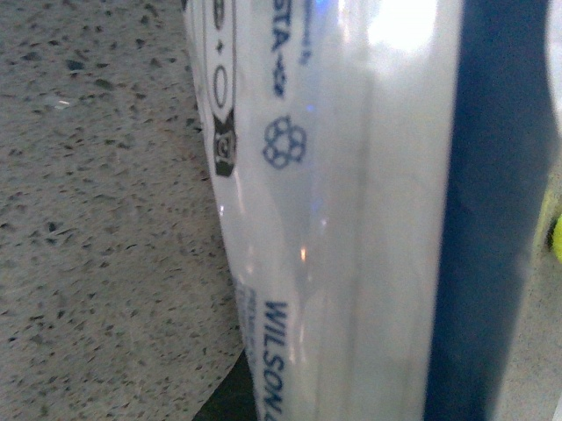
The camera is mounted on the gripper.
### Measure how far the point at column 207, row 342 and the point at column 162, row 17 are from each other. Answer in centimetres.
The estimated distance from the point at column 162, row 17 to the point at column 207, row 342 is 10.1 centimetres.

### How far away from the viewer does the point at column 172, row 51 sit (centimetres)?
The point at column 172, row 51 is at a depth of 9.9 centimetres.

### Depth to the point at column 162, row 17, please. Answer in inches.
Looking through the camera, the point at column 162, row 17 is about 3.8 inches away.

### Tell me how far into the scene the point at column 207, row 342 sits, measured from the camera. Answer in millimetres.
In camera coordinates, the point at column 207, row 342 has a depth of 119 millimetres.

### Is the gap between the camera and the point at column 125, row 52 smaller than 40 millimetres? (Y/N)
N.

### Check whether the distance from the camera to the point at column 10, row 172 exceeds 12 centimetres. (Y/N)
N.

